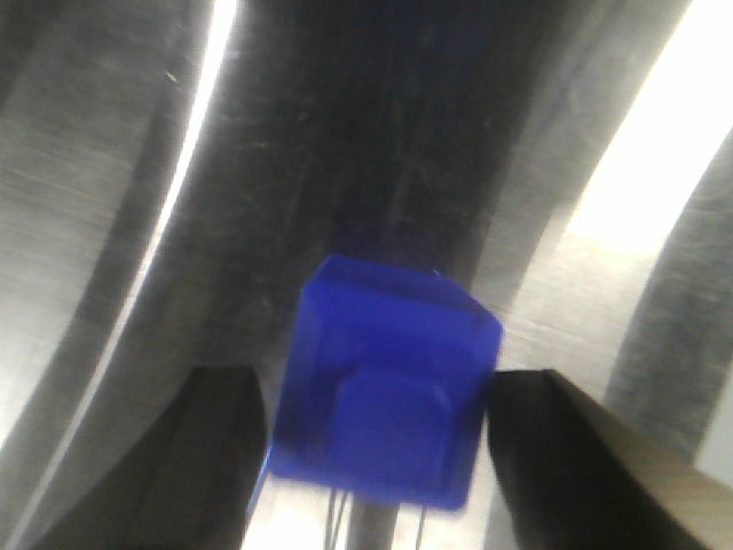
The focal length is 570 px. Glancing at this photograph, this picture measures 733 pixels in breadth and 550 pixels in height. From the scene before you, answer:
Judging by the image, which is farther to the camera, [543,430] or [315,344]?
[315,344]

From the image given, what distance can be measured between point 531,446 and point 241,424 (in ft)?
0.154

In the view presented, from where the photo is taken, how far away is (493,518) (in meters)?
0.207

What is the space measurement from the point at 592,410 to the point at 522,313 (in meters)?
0.114

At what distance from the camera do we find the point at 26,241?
0.189 metres

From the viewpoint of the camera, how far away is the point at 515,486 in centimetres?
9.8

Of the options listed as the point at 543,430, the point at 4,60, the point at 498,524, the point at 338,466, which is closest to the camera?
the point at 543,430

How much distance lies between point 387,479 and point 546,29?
157mm

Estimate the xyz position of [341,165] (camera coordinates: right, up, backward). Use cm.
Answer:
(-0.9, 3.1, -19.4)

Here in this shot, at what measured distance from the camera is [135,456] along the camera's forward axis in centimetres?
7.9

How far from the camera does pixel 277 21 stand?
0.627 feet

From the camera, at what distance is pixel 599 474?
3.00 inches

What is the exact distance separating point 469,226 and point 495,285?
23 mm

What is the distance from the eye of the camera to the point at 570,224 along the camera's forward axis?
200 millimetres

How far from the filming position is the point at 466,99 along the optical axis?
0.640 ft

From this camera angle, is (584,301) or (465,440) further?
(584,301)

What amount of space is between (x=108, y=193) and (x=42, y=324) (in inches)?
1.94

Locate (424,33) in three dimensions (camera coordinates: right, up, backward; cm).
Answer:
(1.9, 7.5, -19.3)

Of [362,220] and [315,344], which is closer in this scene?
[315,344]

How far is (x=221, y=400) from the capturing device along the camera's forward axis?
9.3 cm

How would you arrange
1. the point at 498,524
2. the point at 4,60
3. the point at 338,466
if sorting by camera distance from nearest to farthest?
1. the point at 338,466
2. the point at 4,60
3. the point at 498,524

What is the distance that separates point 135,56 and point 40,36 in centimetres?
3.0

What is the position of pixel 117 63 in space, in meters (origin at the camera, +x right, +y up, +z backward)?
(-0.082, 0.063, -0.189)
